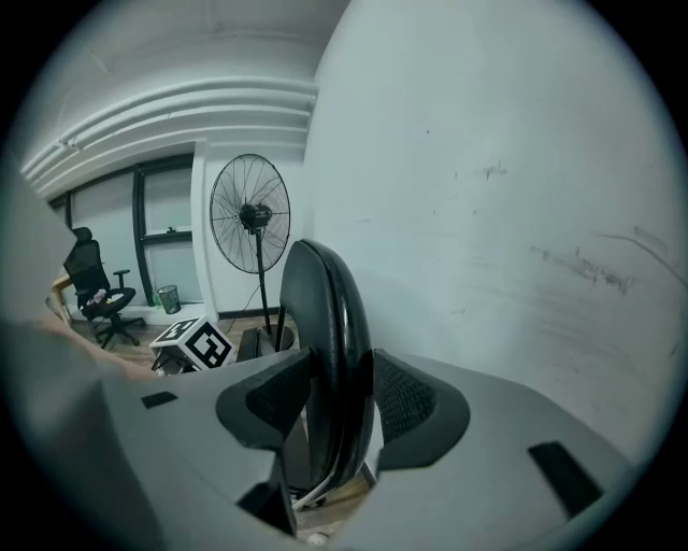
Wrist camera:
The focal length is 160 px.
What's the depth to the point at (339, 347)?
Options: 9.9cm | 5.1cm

9.9cm

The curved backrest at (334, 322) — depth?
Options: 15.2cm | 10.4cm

10.4cm

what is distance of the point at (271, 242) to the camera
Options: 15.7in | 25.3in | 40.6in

40.6in

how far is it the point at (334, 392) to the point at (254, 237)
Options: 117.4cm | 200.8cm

117.4cm

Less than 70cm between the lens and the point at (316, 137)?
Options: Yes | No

No

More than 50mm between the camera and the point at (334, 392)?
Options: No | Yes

Yes

